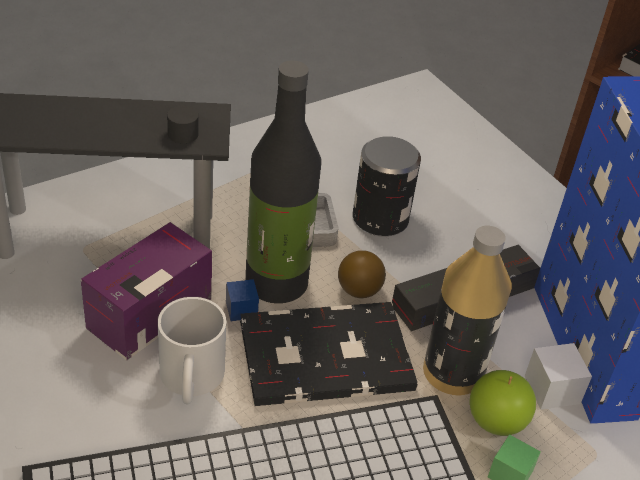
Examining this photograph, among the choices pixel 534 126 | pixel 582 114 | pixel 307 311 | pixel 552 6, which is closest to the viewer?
pixel 307 311

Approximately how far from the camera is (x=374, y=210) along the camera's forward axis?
4.095 ft

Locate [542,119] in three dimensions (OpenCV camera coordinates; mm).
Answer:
(659, -357, 2965)

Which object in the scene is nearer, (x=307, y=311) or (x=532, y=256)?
(x=307, y=311)

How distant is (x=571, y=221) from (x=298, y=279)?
316 millimetres

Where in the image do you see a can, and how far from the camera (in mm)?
[386, 186], 1218 mm

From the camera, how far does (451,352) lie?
105.7 cm

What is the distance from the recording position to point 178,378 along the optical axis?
1050 mm

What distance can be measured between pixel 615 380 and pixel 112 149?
588 mm

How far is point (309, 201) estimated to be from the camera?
1.086 meters

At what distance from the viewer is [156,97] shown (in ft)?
9.451

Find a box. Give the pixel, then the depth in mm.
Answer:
[144,287], 1068 mm

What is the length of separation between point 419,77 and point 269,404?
26.91 inches

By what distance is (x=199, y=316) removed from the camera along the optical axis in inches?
42.56

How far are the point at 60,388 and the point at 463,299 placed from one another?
0.434m

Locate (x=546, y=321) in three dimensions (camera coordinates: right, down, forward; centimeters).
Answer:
(27.0, 9.7, 119.4)

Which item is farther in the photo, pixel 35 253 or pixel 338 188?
pixel 338 188

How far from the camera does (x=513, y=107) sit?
299.8 centimetres

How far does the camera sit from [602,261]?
1042mm
